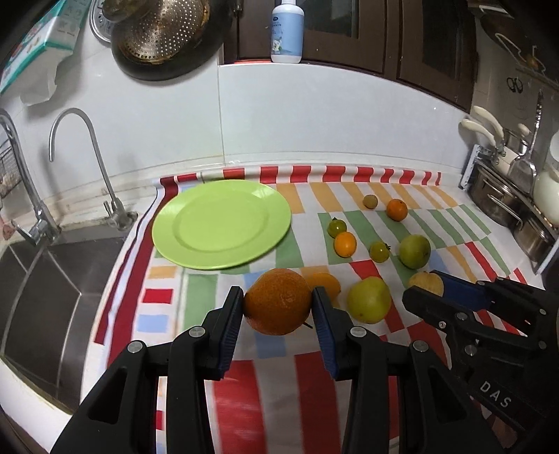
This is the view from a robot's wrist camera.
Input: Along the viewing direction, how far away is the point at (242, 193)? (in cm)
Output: Around 38.3 centimetres
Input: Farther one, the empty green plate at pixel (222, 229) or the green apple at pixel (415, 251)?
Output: The empty green plate
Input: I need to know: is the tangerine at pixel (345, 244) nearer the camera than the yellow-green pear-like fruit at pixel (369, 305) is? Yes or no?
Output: No
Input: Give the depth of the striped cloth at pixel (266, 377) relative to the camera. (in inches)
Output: Around 6.7 inches
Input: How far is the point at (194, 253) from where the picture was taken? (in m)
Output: Around 0.272 metres
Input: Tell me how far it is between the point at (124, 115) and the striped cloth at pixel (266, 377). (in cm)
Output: Around 49.2 centimetres
